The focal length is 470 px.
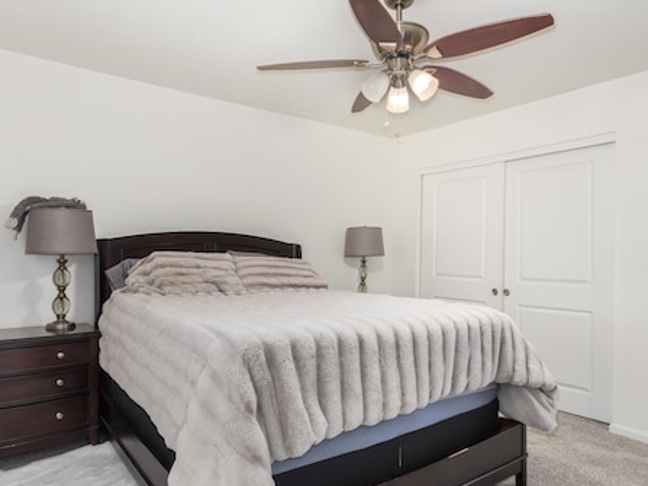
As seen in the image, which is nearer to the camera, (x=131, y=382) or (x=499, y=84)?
(x=131, y=382)

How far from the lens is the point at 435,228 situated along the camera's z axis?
15.2ft

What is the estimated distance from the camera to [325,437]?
5.24ft

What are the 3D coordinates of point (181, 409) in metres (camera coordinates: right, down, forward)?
(-0.50, 0.59, 1.66)

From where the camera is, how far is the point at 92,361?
9.06 ft

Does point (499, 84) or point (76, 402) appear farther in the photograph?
point (499, 84)

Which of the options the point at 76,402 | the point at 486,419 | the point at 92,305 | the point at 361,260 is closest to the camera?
the point at 486,419

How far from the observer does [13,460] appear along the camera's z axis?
8.77 ft

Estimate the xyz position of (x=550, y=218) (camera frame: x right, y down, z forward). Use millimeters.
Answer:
(1783, -191, 3726)

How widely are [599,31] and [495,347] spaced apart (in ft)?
6.06

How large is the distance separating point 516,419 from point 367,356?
1092 mm

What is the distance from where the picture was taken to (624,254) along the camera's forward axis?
3209mm

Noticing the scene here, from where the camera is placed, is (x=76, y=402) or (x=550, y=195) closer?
(x=76, y=402)

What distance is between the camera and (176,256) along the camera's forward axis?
3.16 metres

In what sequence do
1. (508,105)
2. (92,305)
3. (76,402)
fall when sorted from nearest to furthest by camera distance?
1. (76,402)
2. (92,305)
3. (508,105)

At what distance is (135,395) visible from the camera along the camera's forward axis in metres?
2.13

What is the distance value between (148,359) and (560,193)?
10.4ft

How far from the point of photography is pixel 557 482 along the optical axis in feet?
7.96

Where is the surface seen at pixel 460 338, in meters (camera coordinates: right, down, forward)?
(0.60, 0.42, 2.08)

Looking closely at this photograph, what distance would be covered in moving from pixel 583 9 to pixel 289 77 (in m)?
1.83

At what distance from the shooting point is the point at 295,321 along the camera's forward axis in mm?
1891

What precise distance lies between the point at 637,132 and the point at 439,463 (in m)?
2.60

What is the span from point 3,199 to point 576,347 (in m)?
4.04
